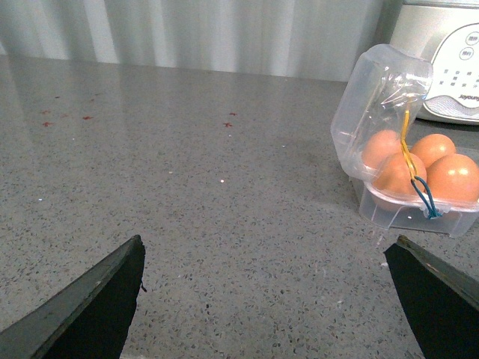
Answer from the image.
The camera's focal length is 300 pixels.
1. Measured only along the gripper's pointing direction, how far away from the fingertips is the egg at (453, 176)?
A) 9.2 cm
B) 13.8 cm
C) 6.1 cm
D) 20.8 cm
B) 13.8 cm
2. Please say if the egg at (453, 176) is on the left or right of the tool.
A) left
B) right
B) right
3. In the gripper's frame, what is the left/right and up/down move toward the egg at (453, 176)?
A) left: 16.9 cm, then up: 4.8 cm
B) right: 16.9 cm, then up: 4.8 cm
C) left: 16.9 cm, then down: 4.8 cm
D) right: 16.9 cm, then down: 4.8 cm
D) right: 16.9 cm, then down: 4.8 cm
